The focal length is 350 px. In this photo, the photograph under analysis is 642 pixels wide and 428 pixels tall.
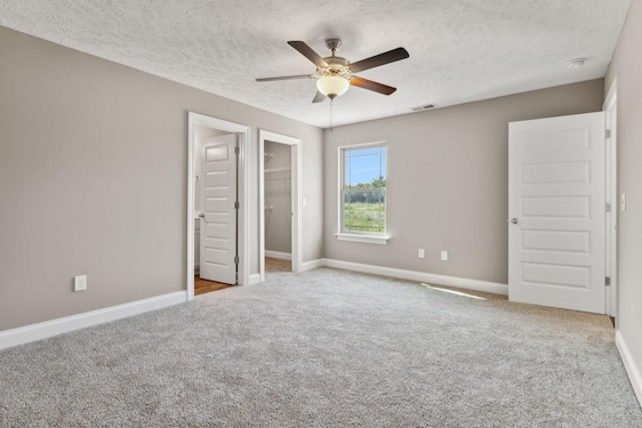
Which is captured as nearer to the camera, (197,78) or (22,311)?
(22,311)

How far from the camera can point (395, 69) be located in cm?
355

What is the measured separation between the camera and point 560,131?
384 centimetres

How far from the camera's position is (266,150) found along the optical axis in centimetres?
726

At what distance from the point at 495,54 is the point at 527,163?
1.39 metres

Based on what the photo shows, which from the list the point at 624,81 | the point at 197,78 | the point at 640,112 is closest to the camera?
the point at 640,112

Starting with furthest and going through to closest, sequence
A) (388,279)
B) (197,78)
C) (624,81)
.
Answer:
(388,279) → (197,78) → (624,81)

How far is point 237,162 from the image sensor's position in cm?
477

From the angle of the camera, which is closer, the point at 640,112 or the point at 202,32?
the point at 640,112

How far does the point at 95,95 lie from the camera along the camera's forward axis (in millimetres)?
3190

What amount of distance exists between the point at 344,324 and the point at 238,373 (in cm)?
123

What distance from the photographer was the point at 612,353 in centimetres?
274

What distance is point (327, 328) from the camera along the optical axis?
3.20 meters

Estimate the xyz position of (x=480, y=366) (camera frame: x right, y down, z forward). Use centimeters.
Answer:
(109, 105, 248)

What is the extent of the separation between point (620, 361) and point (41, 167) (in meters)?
4.68

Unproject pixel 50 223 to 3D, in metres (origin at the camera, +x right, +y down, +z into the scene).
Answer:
(-2.29, 0.08, 2.93)

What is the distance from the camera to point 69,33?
2.75 metres

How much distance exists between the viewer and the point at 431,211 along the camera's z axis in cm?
507

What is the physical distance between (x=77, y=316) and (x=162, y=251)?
0.97 meters

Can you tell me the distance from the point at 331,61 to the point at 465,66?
1532 mm

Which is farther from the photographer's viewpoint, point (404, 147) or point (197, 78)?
point (404, 147)

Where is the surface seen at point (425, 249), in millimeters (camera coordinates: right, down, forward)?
(1490, 504, 5128)

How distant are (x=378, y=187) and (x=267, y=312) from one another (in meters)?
2.87
